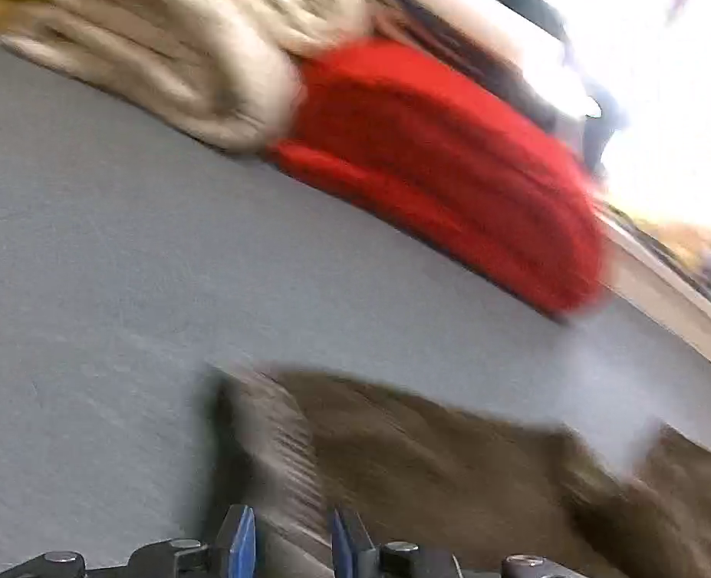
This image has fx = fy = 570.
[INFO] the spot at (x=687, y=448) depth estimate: 69.3 cm
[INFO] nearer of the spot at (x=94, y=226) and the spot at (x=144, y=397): The spot at (x=144, y=397)
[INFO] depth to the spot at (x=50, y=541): 21.9 cm
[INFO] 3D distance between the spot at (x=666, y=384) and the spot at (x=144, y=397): 105.7 cm
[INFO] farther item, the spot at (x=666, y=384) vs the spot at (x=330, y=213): The spot at (x=666, y=384)
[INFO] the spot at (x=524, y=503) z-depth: 42.9 cm
